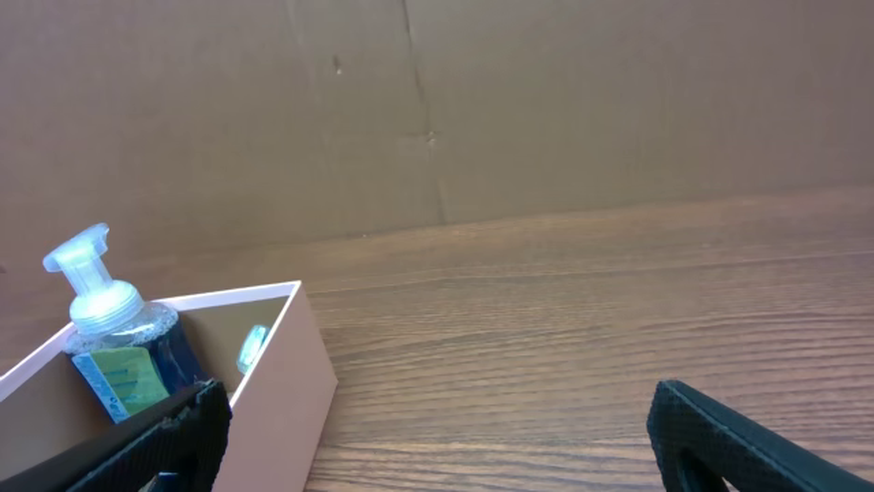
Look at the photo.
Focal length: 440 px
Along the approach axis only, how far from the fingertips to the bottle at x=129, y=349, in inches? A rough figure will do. 7 in or so.
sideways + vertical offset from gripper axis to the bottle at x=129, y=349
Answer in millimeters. The in-plane displacement from the gripper axis to the bottle at x=129, y=349 amounts to 218 mm to the left and 127 mm down.
